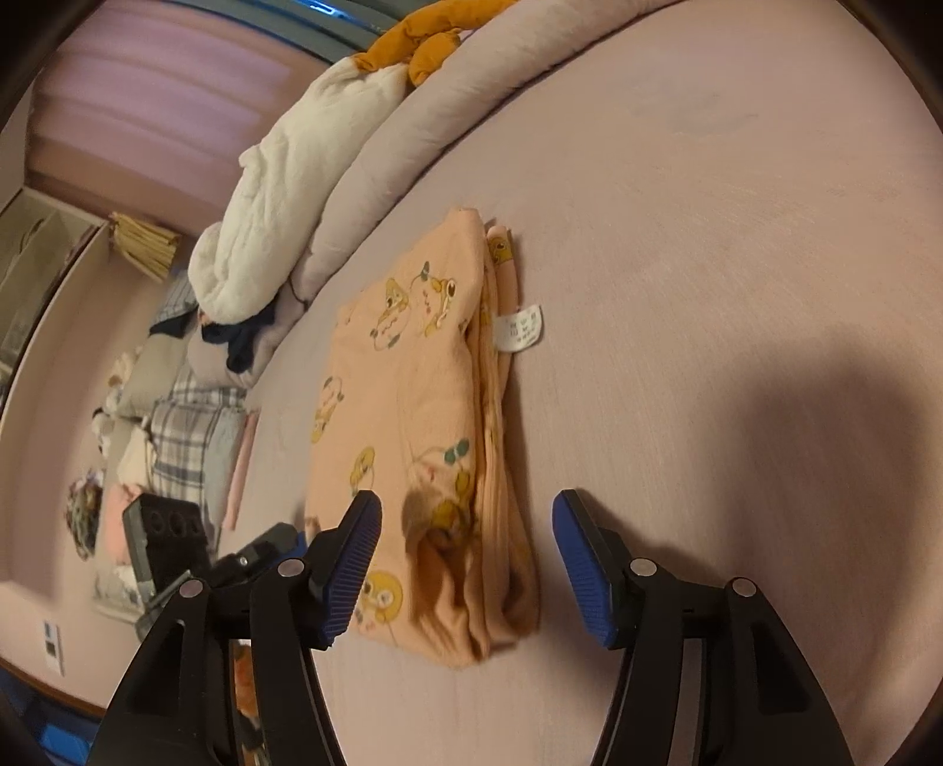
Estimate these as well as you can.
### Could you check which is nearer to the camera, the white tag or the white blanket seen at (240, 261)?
white tag

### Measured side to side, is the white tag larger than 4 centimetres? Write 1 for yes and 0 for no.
0

